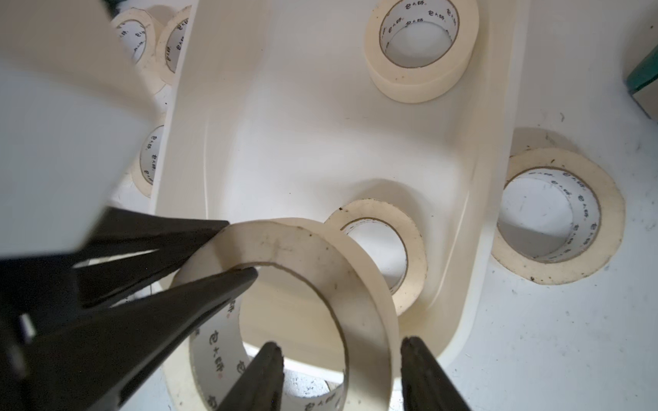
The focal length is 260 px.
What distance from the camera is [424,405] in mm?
69

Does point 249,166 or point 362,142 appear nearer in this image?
point 362,142

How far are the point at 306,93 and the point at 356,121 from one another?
79 mm

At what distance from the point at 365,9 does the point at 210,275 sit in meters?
0.353

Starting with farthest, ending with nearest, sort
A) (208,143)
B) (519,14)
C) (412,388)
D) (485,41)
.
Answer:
1. (208,143)
2. (485,41)
3. (519,14)
4. (412,388)

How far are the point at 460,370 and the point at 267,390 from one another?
0.860ft

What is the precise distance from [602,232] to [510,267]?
7.7 centimetres

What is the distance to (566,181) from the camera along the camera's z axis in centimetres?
23.9

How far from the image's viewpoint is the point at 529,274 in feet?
0.736

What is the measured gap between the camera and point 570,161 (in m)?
0.226

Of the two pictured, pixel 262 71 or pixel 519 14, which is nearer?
pixel 519 14

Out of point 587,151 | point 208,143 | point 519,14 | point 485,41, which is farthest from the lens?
point 208,143

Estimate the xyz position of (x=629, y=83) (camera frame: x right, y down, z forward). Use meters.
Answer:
(0.288, -0.109, 0.240)

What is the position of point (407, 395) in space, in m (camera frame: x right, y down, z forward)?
(0.027, 0.060, 0.086)

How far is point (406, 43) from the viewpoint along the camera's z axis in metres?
0.315

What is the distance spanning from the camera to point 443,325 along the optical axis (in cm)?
21.1

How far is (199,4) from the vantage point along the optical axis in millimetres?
298

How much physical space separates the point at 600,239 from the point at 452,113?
0.173 m

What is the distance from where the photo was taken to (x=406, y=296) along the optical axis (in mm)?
247

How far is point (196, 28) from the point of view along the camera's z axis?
29.9 centimetres

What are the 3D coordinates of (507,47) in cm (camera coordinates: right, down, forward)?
(14.5, -11.9, 20.7)

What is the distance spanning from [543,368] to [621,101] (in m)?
0.258

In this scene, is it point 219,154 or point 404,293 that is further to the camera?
point 219,154
